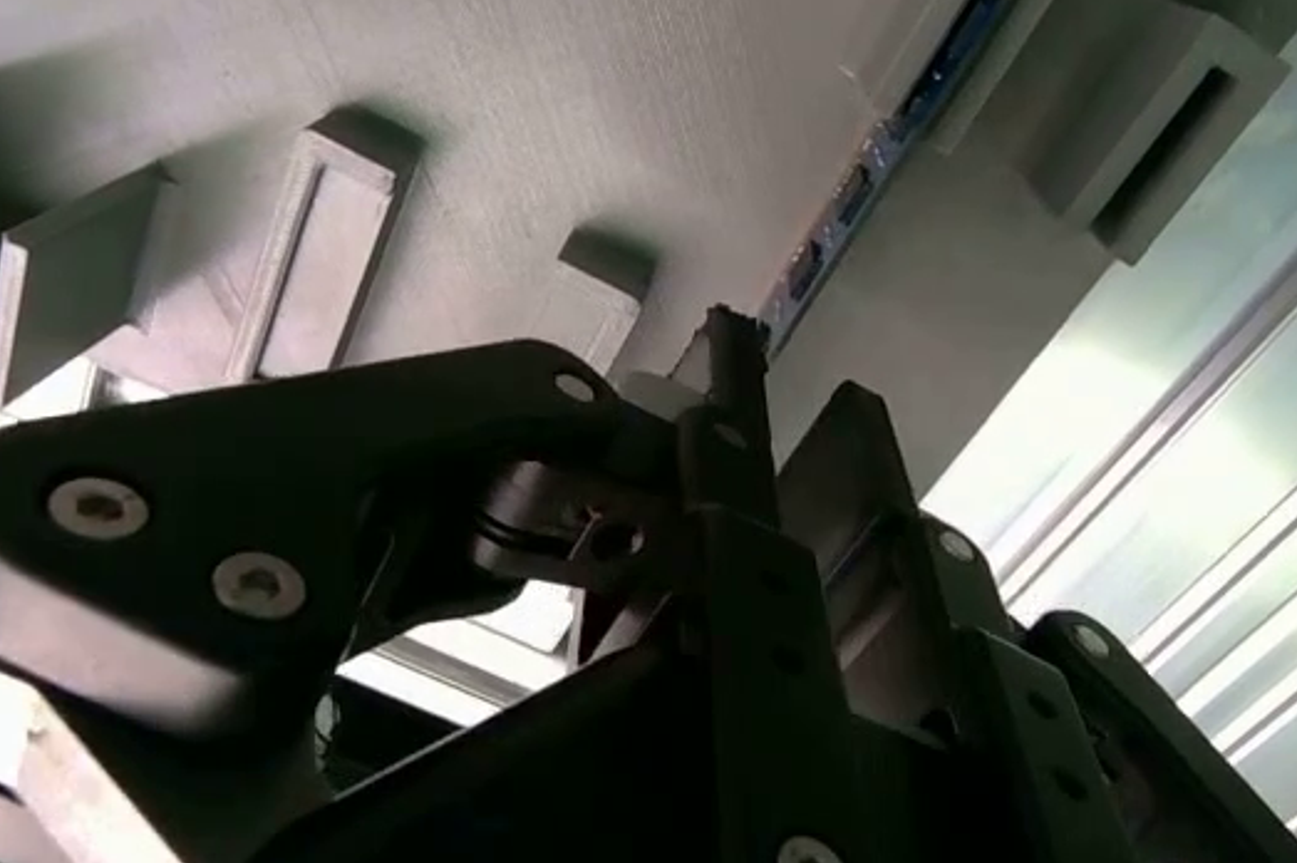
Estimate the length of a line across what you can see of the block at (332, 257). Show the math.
True span ≈ 1.9 cm
Endpoints: (270, 237), (375, 272)
Apparent span = √((375 - 270)² + (272 - 237)²) = 111 px
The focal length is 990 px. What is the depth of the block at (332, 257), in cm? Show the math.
Depth = focal length · true span / apparent span = 990 · 1.9 / 111 = 16.9 cm
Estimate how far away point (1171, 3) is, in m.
0.150
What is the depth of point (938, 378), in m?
0.195
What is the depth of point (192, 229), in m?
0.185
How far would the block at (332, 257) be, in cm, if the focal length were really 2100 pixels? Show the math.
Depth = focal length · true span / apparent span = 2100 · 1.9 / 111 = 35.9 cm
